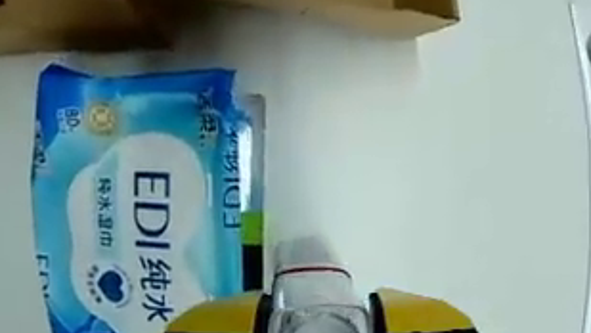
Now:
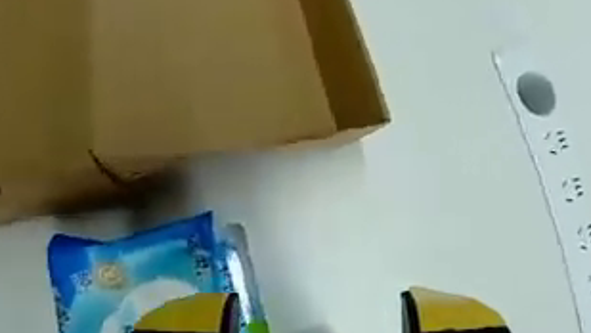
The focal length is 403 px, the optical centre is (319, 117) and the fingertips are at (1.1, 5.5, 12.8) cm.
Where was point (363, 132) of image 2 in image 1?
[423, 27]
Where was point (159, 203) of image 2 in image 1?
[179, 55]
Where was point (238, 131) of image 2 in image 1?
out of view
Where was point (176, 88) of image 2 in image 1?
out of view
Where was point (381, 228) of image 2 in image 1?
[414, 142]
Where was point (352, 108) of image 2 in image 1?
out of view
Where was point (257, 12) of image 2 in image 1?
out of view
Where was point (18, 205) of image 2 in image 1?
[25, 30]
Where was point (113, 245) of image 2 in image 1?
[113, 83]
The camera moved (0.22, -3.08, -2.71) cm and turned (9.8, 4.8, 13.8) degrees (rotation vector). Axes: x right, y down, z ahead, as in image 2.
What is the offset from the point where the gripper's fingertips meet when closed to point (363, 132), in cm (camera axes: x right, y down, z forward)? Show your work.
Same point in image 1: (423, 27)
Lens distortion: too large to triangulate
Depth ≈ 23.0 cm
Right of the camera = (x - centre x) * depth / focal length = (363 - 319) * 23.0 / 403 = 2.5 cm
Down from the camera = (y - centre y) * depth / focal length = (132 - 117) * 23.0 / 403 = 0.9 cm
From the fingertips = (right, down, depth) - fingertips = (2.5, 0.9, 23.0) - (1.1, 5.5, 12.8) = (1.4, -4.6, 10.2) cm
Between the fingers? no
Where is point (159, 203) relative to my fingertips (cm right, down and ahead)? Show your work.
Same point in image 1: (179, 55)
Lens distortion: too large to triangulate
Depth ≈ 24.2 cm
Right of the camera ≈ -10.3 cm
Down from the camera ≈ 5.6 cm
From the fingertips = (right, down, depth) - fingertips = (-10.3, 5.6, 24.2) - (1.1, 5.5, 12.8) = (-11.4, 0.1, 11.4) cm
Between the fingers? no
